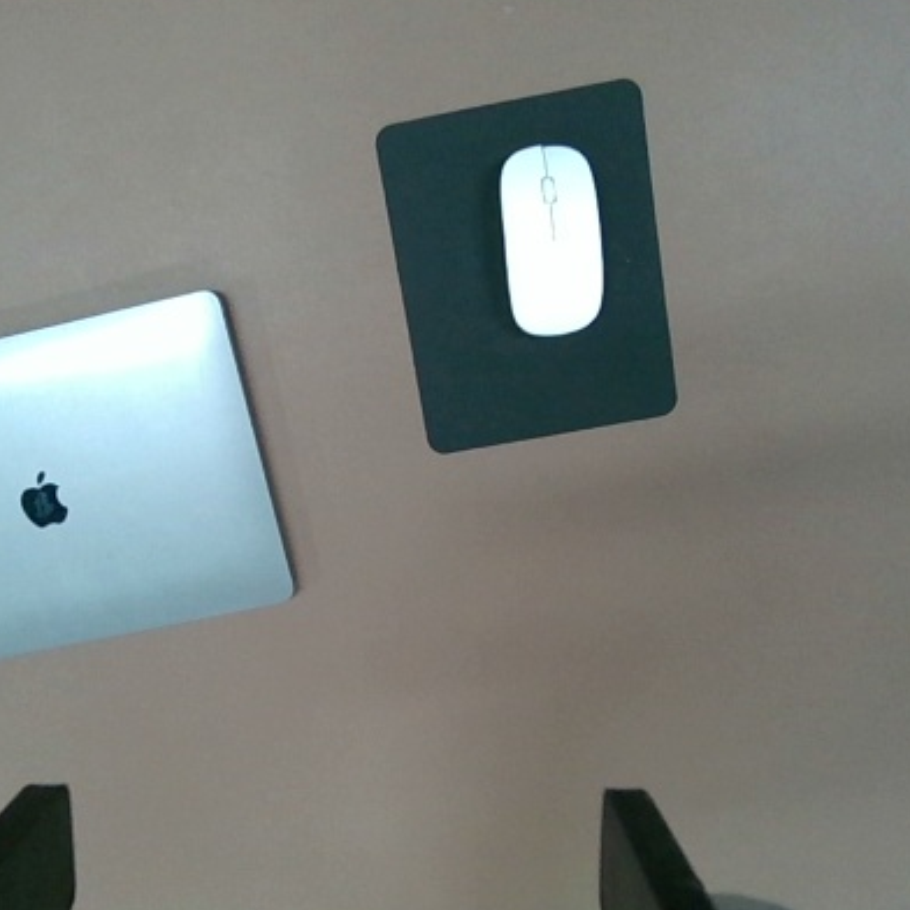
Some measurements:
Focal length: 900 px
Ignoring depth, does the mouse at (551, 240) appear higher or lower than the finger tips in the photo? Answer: In the photo, the mouse at (551, 240) appears higher than the finger tips.
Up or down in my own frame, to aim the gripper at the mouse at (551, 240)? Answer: It's up in the gripper's frame.
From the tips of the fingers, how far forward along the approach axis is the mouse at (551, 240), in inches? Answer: 15.6 inches along the approach axis.
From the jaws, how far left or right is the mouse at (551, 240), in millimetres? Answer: My estimate is 105 millimetres to the right.
